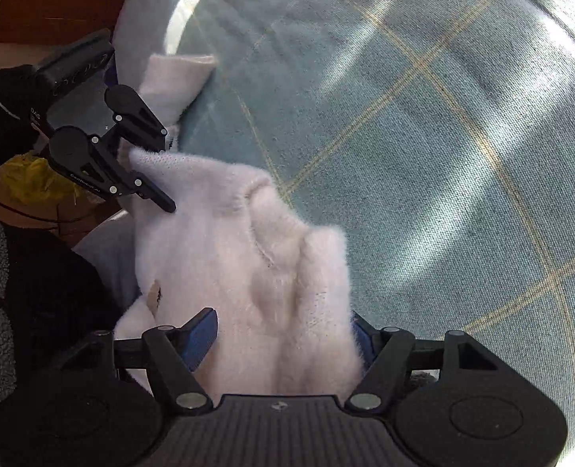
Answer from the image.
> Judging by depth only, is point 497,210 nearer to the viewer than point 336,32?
Yes.
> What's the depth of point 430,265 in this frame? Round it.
0.17 m.
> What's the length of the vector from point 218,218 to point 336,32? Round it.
0.18 m.
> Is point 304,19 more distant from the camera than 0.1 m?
Yes.
